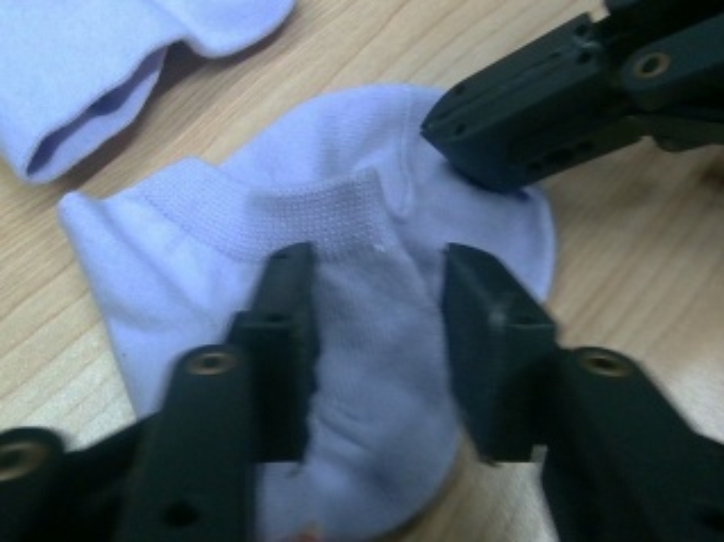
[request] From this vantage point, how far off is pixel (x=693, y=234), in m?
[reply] Looks like 0.123 m.
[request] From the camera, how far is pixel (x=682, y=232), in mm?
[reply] Pixel (x=682, y=232) sits about 124 mm away.
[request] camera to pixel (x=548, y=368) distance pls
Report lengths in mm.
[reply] It's about 71 mm away.
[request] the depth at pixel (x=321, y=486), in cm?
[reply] Close to 8.6 cm.
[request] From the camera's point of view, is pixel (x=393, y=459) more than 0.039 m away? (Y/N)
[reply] Y.
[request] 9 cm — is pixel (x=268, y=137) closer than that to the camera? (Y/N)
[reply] N.
